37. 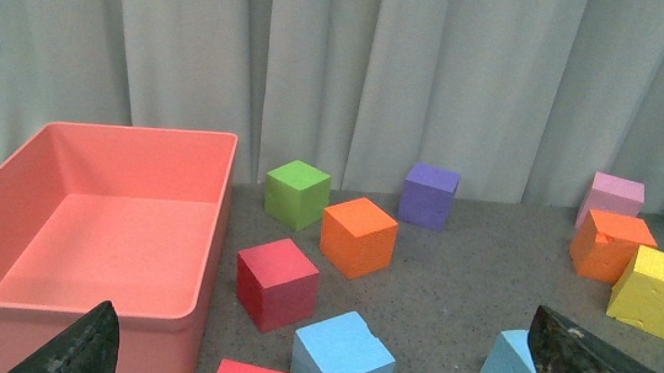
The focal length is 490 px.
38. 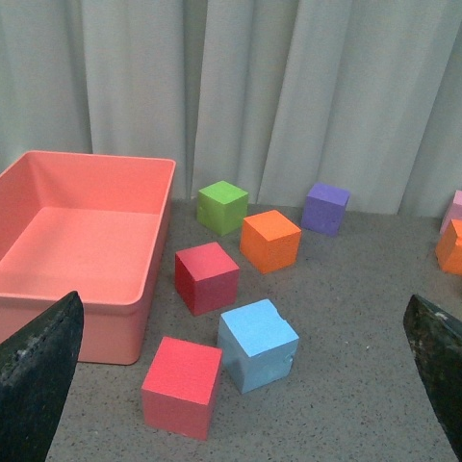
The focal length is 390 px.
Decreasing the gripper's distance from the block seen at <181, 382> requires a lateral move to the left.
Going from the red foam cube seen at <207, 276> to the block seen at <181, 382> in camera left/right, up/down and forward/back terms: 0.023m left, 0.079m down and 0.117m back.
